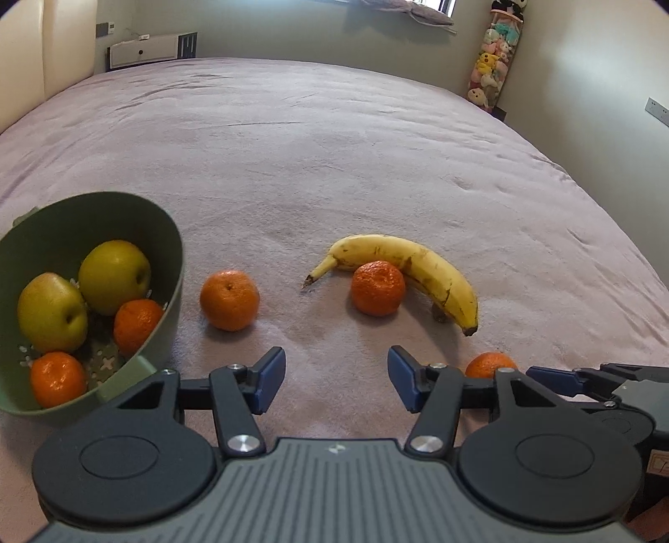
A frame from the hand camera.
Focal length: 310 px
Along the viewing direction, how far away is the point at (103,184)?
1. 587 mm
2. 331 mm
2
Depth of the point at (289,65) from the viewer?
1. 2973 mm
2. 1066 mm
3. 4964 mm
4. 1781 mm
2
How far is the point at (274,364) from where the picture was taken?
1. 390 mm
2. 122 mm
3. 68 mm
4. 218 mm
2
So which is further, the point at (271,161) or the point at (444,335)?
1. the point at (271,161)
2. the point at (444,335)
1
